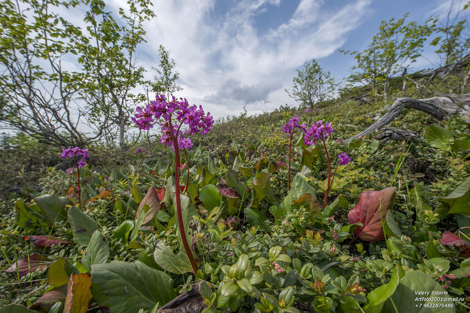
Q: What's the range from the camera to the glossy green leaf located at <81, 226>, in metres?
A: 0.495 metres.
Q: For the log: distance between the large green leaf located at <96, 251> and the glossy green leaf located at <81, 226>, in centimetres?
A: 11.9 centimetres.
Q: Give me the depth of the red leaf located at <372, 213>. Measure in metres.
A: 0.454 metres.
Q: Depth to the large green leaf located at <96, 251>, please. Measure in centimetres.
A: 41.8 centimetres.
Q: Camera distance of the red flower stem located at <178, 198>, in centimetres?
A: 37.4 centimetres.
